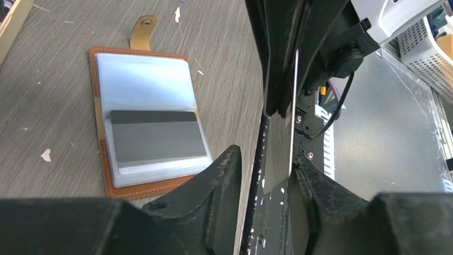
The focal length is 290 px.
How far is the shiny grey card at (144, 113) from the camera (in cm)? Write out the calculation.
Actual span: about 9.3 cm
Edges: (103, 121), (195, 105)
Span in the image = sqrt((195 - 103)^2 + (121 - 105)^2) = 93 px
Depth = focal length * actual span / span in the image = 290 * 9.3 / 93 = 29.0 cm
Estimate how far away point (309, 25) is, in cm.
12.6
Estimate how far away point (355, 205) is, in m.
0.071
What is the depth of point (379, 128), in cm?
56.4
